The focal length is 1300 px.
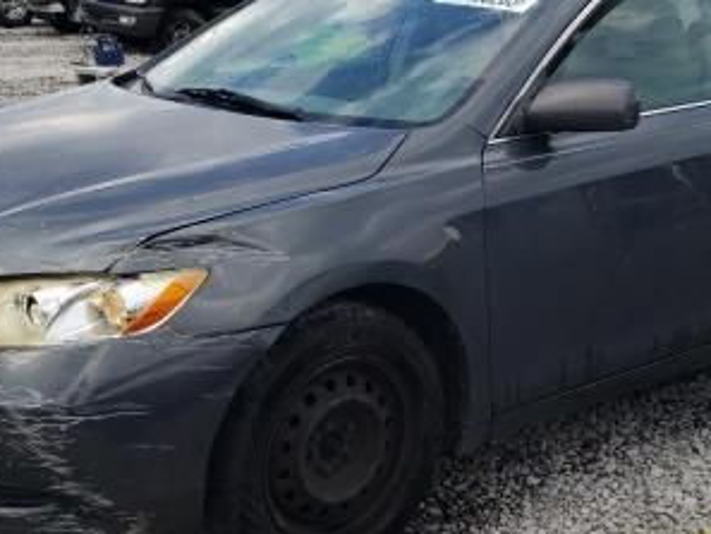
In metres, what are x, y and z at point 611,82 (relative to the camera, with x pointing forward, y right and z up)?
(3.36, 0.67, 0.48)

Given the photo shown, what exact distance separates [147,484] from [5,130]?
49.3 inches

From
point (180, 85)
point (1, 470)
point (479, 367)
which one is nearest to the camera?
point (1, 470)

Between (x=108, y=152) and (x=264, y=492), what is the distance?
0.95 meters

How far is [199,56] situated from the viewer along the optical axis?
164 inches

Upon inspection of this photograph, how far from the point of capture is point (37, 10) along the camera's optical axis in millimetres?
18881

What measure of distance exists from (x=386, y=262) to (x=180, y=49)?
62.8 inches

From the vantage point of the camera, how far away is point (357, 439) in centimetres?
313

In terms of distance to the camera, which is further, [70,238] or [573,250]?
[573,250]

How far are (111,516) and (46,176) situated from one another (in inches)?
33.1

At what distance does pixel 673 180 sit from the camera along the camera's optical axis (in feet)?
12.3

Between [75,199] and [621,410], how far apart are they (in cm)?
221

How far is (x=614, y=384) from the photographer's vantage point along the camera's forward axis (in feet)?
12.3

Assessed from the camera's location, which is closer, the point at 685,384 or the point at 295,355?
the point at 295,355

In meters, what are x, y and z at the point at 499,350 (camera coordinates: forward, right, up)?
(3.37, 0.37, -0.22)

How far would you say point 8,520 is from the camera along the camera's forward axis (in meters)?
2.81

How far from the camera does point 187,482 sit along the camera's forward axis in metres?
2.84

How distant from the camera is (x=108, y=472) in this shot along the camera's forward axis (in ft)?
9.05

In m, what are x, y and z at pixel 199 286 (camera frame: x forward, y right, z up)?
(2.82, -0.34, -0.04)

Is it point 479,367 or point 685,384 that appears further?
point 685,384

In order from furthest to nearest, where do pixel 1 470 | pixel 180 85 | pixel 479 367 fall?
pixel 180 85, pixel 479 367, pixel 1 470

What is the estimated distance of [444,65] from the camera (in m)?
3.54

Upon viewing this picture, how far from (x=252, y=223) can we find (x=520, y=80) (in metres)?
0.95
